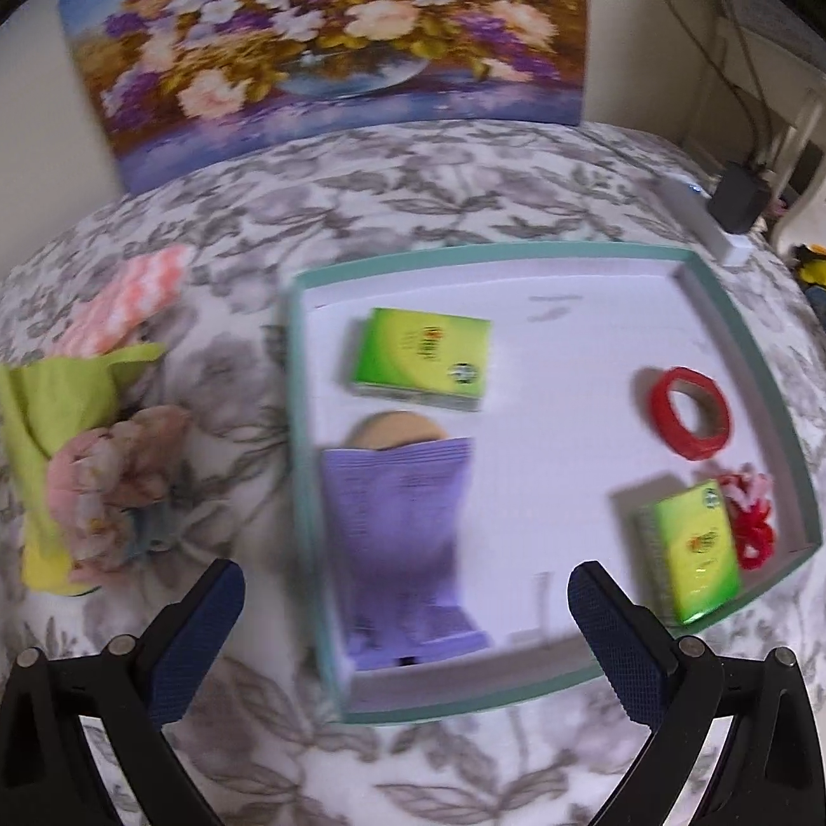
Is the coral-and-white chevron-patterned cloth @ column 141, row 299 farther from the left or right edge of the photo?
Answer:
Right
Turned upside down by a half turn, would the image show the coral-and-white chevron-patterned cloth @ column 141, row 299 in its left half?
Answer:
No
